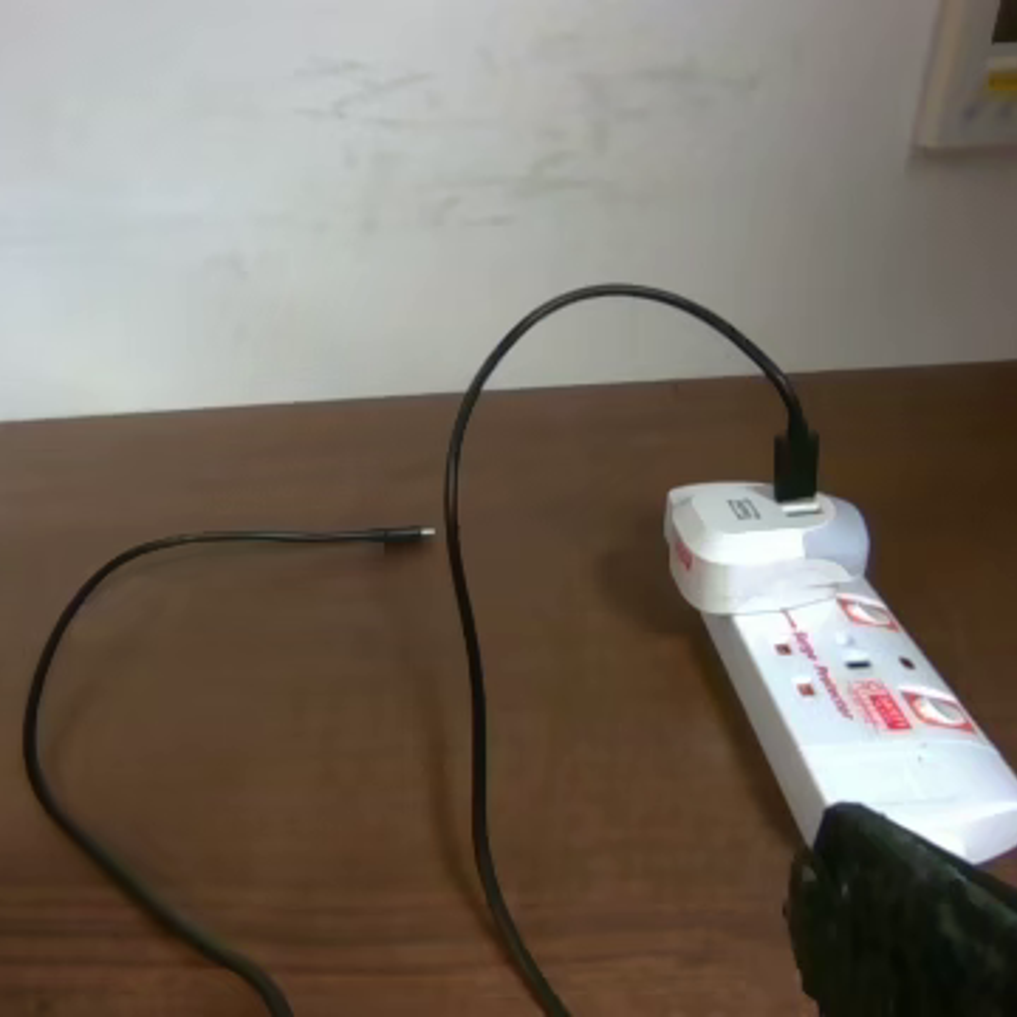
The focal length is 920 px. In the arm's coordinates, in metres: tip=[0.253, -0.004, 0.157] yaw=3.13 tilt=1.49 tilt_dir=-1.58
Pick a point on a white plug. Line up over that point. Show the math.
White plug: at (877, 744)
Going straight down, the gripper lands: below the image
Offset right in the image ≈ 0.147 m
Offset up in the image ≈ 0.151 m
Image right, in the arm's axes = (cos(yaw), sin(yaw)) = (cos(3.13), sin(3.13)) = (-1.000, 0.012)
Image up, in the arm's axes = (-sin(yaw), cos(yaw)) = (-0.012, -1.000)
Move = offset right × image right + offset up × image up = 0.147 × (-1.000, 0.012) + 0.151 × (-0.012, -1.000) = (-0.149, -0.149) m
New position = tip + move = (0.253, -0.004) + (-0.149, -0.149) = (0.104, -0.153) m
Length of the move = √((-0.149)² + (-0.149)²) = 0.211 m
Lined up to begin with (within 0.02 m)? 0.211 ≥ 0.02, so no
